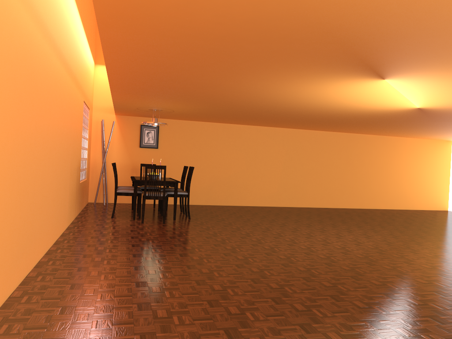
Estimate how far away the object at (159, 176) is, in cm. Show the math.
Edges: (141, 177), (163, 176)
Physical span ≈ 35.9 cm
Span in the image = √((163 − 141)² + (177 − 176)²) = 22 px
Focal length ≈ 390 px
Depth = focal length × physical span / span in the image = 390 × 35.9 / 22 = 636.4 cm
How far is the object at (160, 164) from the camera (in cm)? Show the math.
Edges: (160, 158), (160, 180)
Physical span ≈ 32.5 cm
Span in the image = 180 − 158 = 22 px
Depth = focal length × physical span / span in the image = 390 × 32.5 / 22 = 576.1 cm
